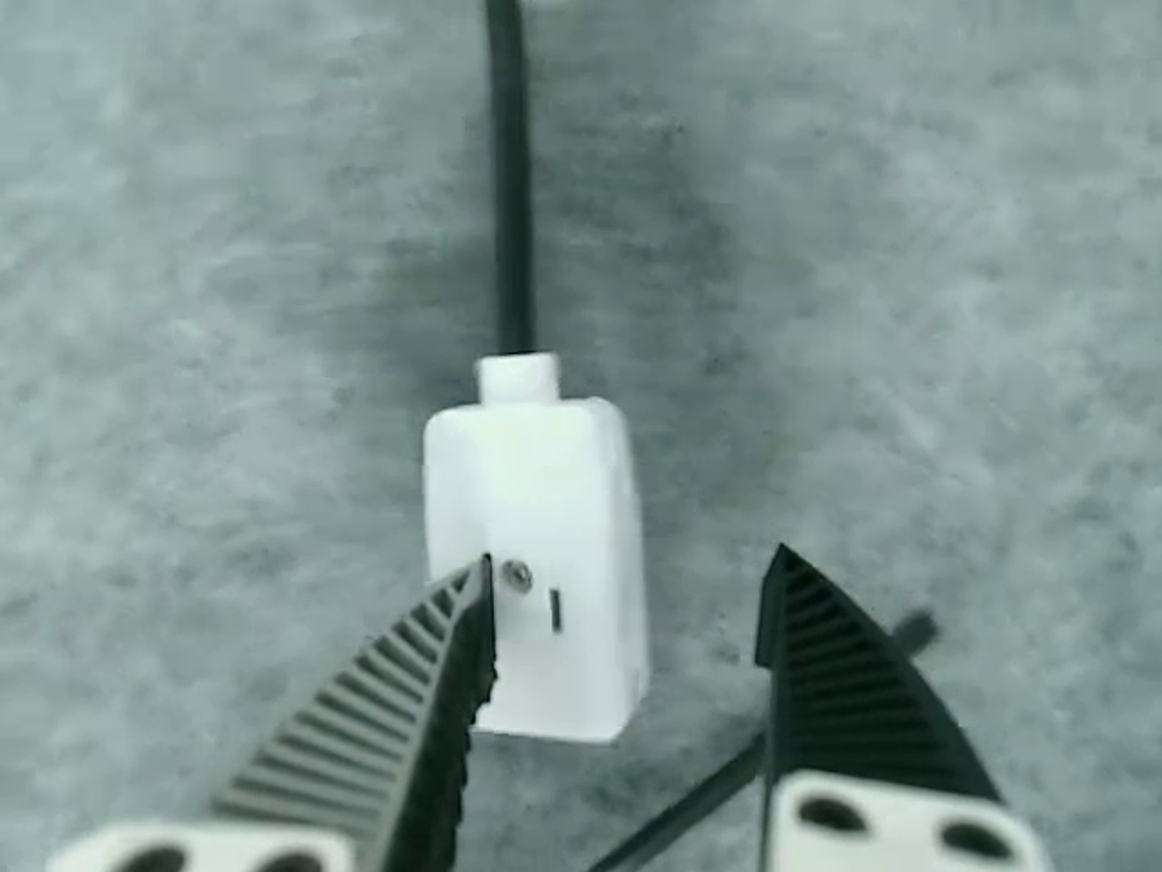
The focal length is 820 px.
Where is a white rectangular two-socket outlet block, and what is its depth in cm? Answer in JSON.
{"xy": [531, 485], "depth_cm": 12.0}
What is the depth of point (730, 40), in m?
0.130
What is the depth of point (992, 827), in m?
0.072
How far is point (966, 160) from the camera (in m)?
0.136
